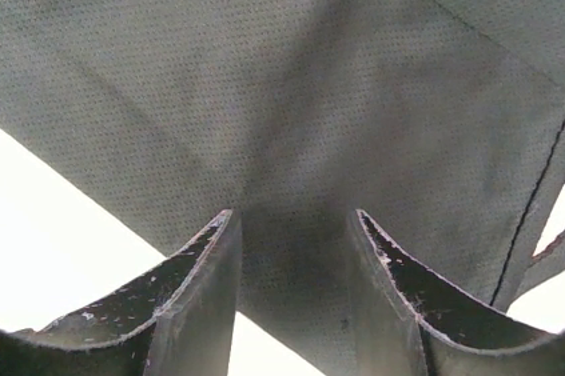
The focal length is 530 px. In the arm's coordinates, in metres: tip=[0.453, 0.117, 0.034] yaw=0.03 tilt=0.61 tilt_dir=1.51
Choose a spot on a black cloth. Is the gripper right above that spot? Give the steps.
Black cloth: at (426, 27)
Spot straight below the gripper: (291, 208)
Offset right in the picture ≈ 0.038 m
Offset up in the picture ≈ 0.054 m
Picture right, in the arm's axes = (cos(yaw), sin(yaw)) = (cos(0.03), sin(0.03)) = (1.000, 0.030)
Picture up, in the arm's axes = (-sin(yaw), cos(yaw)) = (-0.030, 1.000)
Move = offset right × picture right + offset up × picture up = 0.038 × (1.000, 0.030) + 0.054 × (-0.030, 1.000) = (0.036, 0.055) m
New position = tip + move = (0.453, 0.117) + (0.036, 0.055) = (0.489, 0.172) m
Distance to move = √(0.036² + 0.055²) = 0.066 m
Lined up (within 0.02 m)? 0.066 ≥ 0.02, so no
